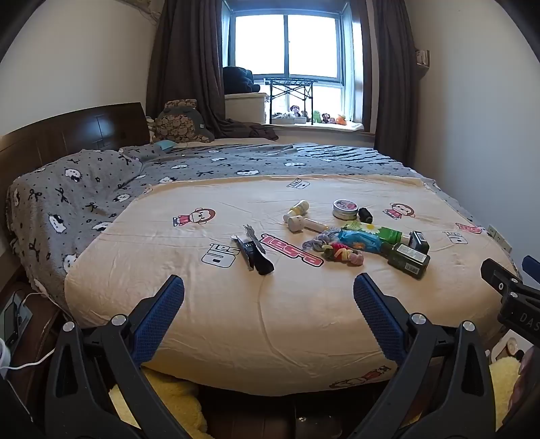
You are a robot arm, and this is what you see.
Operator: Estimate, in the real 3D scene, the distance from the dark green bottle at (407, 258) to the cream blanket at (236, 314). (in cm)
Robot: Around 30.8 centimetres, point to point.
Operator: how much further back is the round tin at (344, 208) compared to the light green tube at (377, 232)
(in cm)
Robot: Approximately 7.3 centimetres.
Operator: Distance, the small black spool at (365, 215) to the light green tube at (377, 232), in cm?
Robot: Just about 6.8 centimetres.
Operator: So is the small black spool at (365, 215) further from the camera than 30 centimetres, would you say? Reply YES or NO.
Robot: YES
